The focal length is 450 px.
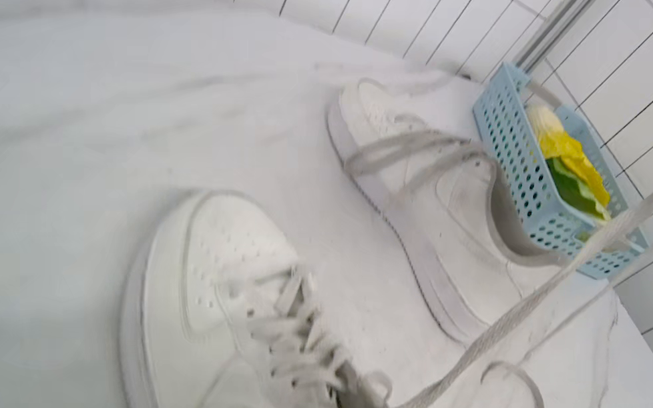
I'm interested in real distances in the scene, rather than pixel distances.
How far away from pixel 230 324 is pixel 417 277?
0.20m

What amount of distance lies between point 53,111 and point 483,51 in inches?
24.52

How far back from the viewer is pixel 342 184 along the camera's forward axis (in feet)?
1.42

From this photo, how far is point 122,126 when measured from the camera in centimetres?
34.8

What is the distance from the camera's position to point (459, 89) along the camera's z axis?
27.36 inches

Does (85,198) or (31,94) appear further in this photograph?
(31,94)

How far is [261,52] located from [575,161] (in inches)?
15.83

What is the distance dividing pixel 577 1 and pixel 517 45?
107mm

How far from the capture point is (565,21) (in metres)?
0.71

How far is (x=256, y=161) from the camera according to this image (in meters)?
0.39

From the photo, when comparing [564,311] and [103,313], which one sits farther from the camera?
[564,311]

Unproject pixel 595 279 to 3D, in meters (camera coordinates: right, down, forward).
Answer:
(0.395, 0.102, 0.593)

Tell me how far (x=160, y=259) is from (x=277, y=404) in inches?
3.86

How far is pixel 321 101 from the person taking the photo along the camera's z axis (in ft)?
1.62

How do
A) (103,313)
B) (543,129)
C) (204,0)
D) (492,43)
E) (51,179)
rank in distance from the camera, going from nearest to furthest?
(103,313) → (51,179) → (204,0) → (543,129) → (492,43)

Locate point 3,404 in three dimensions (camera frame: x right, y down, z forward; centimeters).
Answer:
(-14.3, 8.7, 22.5)

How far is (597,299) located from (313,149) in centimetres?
43.2

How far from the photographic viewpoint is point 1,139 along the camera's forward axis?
30.1 centimetres

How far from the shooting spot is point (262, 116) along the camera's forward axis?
1.415ft

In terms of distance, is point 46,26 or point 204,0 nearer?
point 46,26

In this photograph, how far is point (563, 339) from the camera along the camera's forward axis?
475 mm

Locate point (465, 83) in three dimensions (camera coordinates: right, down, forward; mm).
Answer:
(230, -181, 719)

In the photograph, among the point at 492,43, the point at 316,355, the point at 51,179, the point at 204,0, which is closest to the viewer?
the point at 316,355
